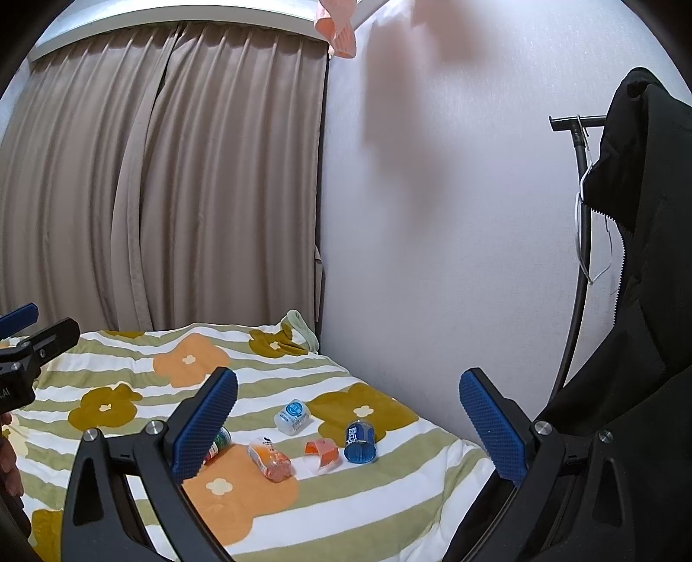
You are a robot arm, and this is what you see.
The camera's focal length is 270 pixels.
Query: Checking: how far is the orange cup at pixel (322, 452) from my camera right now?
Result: approx. 42.8 centimetres
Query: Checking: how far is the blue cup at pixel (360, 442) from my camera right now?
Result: approx. 45.5 centimetres
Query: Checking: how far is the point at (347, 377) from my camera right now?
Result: approx. 83.0 centimetres
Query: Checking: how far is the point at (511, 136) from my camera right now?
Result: approx. 45.1 centimetres
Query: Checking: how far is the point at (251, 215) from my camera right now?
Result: approx. 113.8 centimetres
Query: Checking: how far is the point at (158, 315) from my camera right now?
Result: approx. 107.4 centimetres
